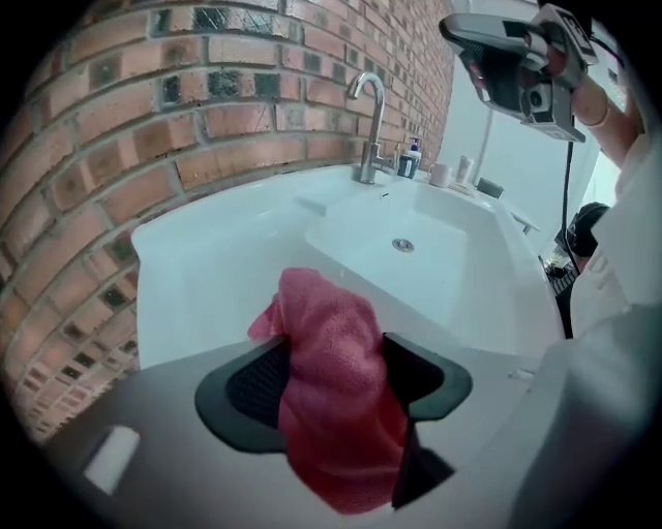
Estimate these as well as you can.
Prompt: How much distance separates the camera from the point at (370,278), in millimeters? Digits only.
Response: 344

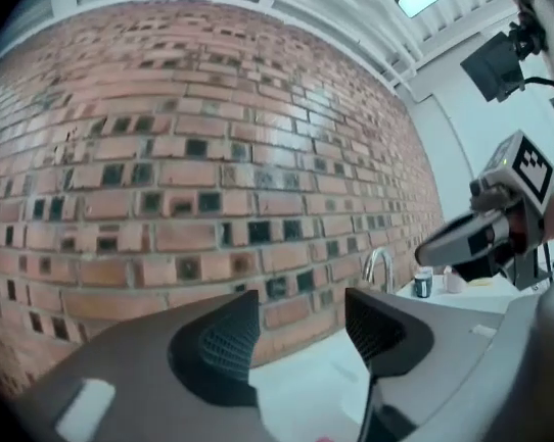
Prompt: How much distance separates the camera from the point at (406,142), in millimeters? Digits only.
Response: 810

